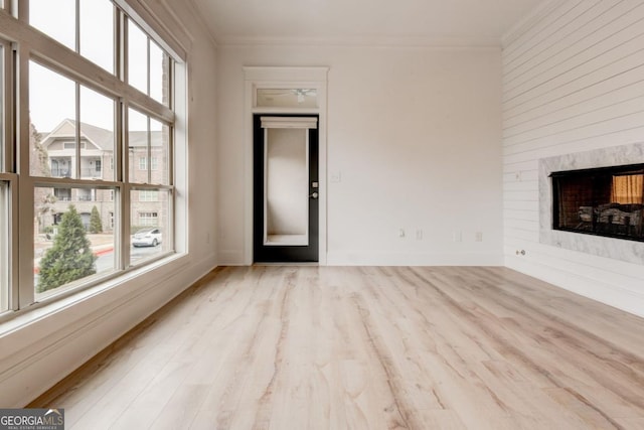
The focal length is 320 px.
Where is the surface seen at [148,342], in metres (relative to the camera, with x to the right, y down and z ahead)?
(-1.03, 0.76, 1.91)

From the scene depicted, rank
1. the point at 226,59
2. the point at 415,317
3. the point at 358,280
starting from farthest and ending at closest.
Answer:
the point at 226,59 → the point at 358,280 → the point at 415,317

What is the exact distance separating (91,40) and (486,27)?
13.3 feet

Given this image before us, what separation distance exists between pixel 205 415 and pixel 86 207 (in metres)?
1.36

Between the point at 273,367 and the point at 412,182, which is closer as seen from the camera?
the point at 273,367

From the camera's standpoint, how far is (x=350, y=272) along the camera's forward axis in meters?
3.84

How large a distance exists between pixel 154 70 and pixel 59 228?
1635mm

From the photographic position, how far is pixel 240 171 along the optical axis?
13.6 feet

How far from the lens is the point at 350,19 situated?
3619mm

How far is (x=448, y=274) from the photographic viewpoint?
3723 millimetres

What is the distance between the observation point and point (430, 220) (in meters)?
4.20

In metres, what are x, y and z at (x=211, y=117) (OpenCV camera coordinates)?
(-1.33, -1.18, 3.88)

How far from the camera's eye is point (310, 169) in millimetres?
4223

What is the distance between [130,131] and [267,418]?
2084mm

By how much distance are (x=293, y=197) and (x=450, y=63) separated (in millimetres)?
2688

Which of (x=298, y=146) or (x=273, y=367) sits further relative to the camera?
(x=298, y=146)

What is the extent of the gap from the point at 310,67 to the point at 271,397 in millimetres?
3788

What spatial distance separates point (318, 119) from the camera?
419cm

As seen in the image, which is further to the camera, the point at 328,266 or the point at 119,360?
the point at 328,266

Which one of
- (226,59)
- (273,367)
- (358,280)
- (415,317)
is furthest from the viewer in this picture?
(226,59)

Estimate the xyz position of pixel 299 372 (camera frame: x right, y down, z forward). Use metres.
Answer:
(-0.11, 0.78, 1.59)

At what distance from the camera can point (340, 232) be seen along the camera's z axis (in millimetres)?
4184

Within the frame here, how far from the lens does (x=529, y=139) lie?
367 centimetres
